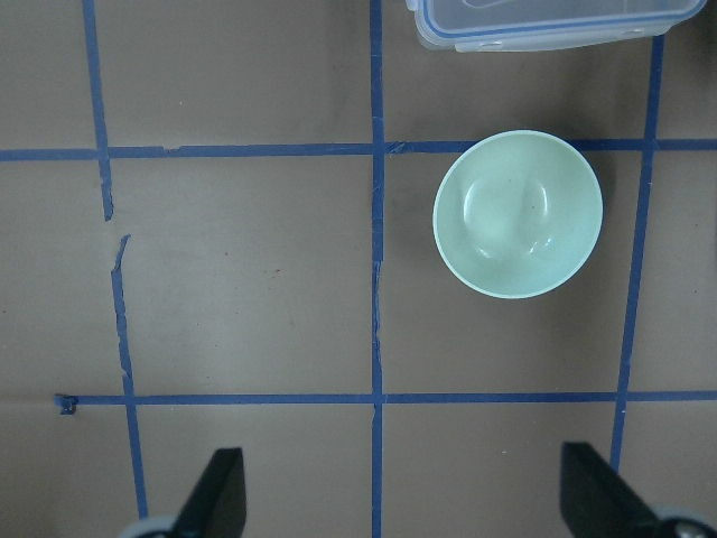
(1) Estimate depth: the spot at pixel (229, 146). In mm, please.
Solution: Estimated at 466 millimeters.
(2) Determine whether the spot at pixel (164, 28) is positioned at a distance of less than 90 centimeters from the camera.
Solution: yes
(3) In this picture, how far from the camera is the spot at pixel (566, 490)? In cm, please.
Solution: I'd estimate 14.1 centimeters.
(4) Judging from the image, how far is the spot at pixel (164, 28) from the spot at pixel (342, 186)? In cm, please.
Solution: It comes to 20.3 centimeters.
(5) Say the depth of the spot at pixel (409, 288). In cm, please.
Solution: That's 49.3 centimeters.
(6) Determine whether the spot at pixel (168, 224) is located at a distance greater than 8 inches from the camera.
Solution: yes
